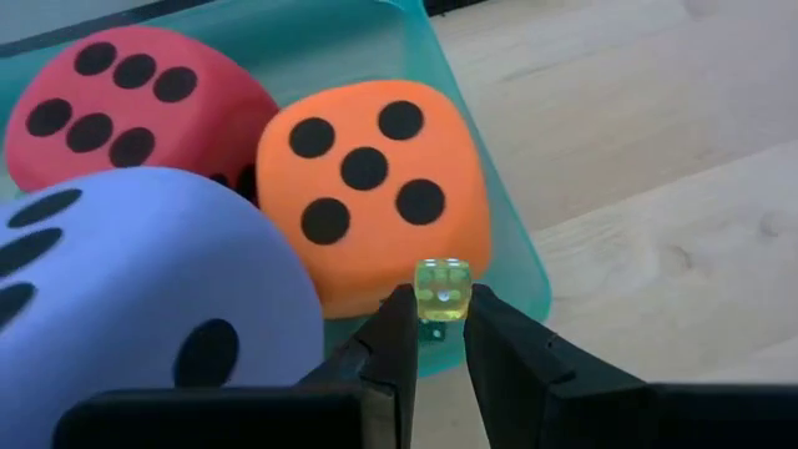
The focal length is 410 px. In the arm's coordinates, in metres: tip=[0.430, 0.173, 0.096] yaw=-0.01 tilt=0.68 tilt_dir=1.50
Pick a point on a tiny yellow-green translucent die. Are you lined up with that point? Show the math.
Tiny yellow-green translucent die: at (442, 286)
Spot straight below the gripper: (439, 298)
Offset right in the picture ≈ 0.000 m
Offset up in the picture ≈ 0.002 m
Picture right, in the arm's axes = (cos(yaw), sin(yaw)) = (cos(-0.01), sin(-0.01)) = (1.000, -0.010)
Picture up, in the arm's axes = (-sin(yaw), cos(yaw)) = (0.010, 1.000)
Move = offset right × picture right + offset up × picture up = 0.000 × (1.000, -0.010) + 0.002 × (0.010, 1.000) = (0.000, 0.002) m
New position = tip + move = (0.430, 0.173) + (0.000, 0.002) = (0.430, 0.175) m
Distance to move = √(0.000² + 0.002²) = 0.002 m
Lined up (within 0.02 m)? 0.002 < 0.02, so yes
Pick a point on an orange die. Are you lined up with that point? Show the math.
Orange die: at (373, 181)
Spot straight below the gripper: (439, 298)
Offset right in the picture ≈ -0.019 m
Offset up in the picture ≈ 0.042 m
Picture right, in the arm's axes = (cos(yaw), sin(yaw)) = (cos(-0.01), sin(-0.01)) = (1.000, -0.010)
Picture up, in the arm's axes = (-sin(yaw), cos(yaw)) = (0.010, 1.000)
Move = offset right × picture right + offset up × picture up = -0.019 × (1.000, -0.010) + 0.042 × (0.010, 1.000) = (-0.019, 0.042) m
New position = tip + move = (0.430, 0.173) + (-0.019, 0.042) = (0.411, 0.215) m
Distance to move = √((-0.019)² + 0.042²) = 0.046 m
Lined up (within 0.02 m)? 0.046 ≥ 0.02, so no
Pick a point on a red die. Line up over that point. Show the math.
Red die: at (112, 106)
Spot straight below the gripper: (439, 298)
Offset right in the picture ≈ -0.115 m
Offset up in the picture ≈ 0.071 m
Picture right, in the arm's axes = (cos(yaw), sin(yaw)) = (cos(-0.01), sin(-0.01)) = (1.000, -0.010)
Picture up, in the arm's axes = (-sin(yaw), cos(yaw)) = (0.010, 1.000)
Move = offset right × picture right + offset up × picture up = -0.115 × (1.000, -0.010) + 0.071 × (0.010, 1.000) = (-0.114, 0.072) m
New position = tip + move = (0.430, 0.173) + (-0.114, 0.072) = (0.316, 0.245) m
Distance to move = √((-0.114)² + 0.072²) = 0.135 m
Lined up before moving (within 0.02 m)? 0.135 ≥ 0.02, so no
